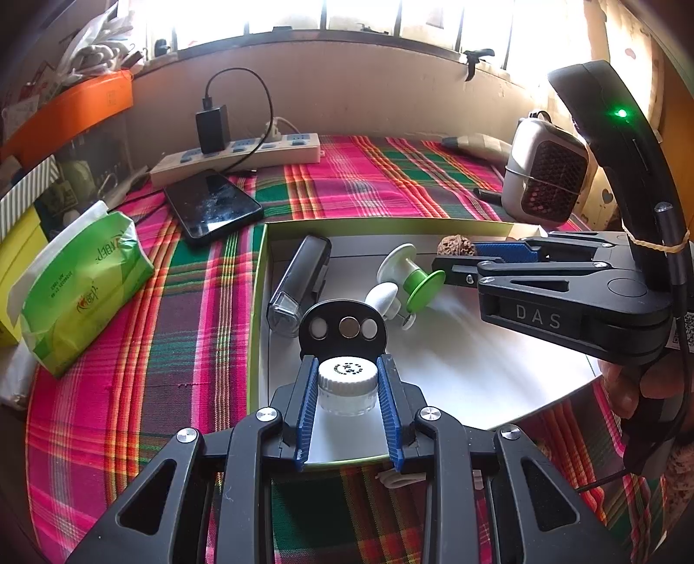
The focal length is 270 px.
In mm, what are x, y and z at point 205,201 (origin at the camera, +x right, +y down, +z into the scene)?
(-149, -99, 241)

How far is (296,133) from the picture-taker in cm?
40.6

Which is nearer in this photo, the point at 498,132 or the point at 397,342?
the point at 397,342

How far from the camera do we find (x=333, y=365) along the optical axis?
0.384 ft

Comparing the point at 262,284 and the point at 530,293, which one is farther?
the point at 262,284

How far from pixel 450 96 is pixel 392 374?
586 millimetres

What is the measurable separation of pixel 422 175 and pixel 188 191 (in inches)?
11.90

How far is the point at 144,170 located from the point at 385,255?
0.492 meters

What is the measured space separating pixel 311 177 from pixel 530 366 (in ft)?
0.958

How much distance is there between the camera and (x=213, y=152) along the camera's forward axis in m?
0.307

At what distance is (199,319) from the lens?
0.159 m

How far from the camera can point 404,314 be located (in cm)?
16.0

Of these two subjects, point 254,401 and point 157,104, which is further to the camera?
point 157,104

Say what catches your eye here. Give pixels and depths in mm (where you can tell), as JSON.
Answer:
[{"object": "power strip", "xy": [296, 152], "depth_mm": 316}, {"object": "green tissue pack", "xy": [82, 286]}, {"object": "shallow green-edged tray", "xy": [260, 277], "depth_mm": 145}, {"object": "phone", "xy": [212, 208], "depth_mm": 231}, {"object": "dark bike light", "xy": [301, 277], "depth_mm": 148}, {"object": "small clear jar", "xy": [347, 385]}]

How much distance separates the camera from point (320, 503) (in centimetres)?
9.6

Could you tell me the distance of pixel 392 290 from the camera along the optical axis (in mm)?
150

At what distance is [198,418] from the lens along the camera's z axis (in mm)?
117

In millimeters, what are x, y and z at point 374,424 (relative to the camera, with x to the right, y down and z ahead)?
(14, 65, 123)
